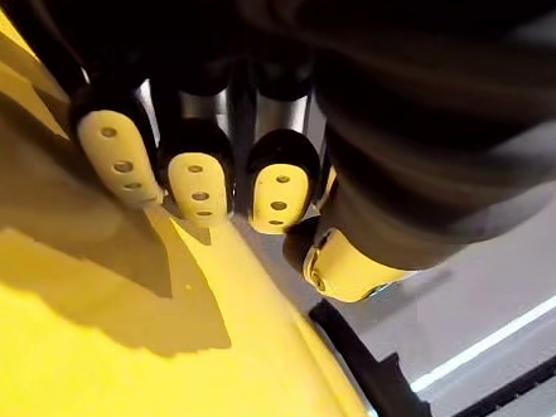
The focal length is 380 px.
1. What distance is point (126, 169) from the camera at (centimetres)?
About 9.9 cm.
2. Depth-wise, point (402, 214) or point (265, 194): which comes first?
Point (402, 214).
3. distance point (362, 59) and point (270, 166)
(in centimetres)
About 4.2 cm.
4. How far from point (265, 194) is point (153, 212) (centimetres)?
About 3.7 cm.
